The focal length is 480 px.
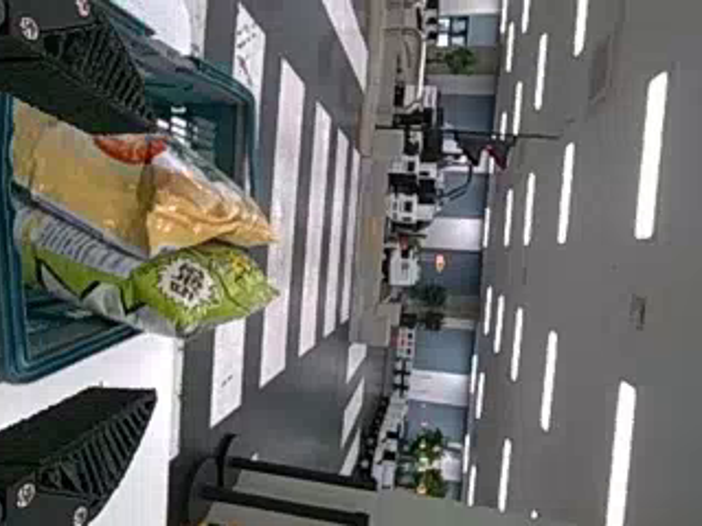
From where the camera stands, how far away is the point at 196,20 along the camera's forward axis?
201.7 centimetres

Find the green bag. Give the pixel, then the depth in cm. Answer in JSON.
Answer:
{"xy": [194, 290], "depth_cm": 29.2}

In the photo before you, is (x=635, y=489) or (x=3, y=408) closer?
(x=3, y=408)

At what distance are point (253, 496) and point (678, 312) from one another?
2.91 m

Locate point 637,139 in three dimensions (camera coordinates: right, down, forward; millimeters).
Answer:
(2460, -1070, 4178)

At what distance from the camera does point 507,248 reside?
10.57 m

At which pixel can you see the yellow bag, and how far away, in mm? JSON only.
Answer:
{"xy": [84, 174], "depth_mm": 290}

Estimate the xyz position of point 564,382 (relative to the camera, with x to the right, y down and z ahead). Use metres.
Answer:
(2.470, 1.387, 5.609)

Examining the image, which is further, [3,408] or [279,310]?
[279,310]

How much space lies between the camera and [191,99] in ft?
1.53

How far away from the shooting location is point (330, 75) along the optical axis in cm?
446.0

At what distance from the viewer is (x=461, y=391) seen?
14.55m

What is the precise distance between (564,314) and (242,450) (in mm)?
4372

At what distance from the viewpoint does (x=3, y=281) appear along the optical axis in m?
0.21

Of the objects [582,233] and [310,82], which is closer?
[310,82]

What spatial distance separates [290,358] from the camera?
3.94 metres

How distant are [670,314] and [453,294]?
1145.6cm

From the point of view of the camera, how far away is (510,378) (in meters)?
8.88

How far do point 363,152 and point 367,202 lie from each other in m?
0.89
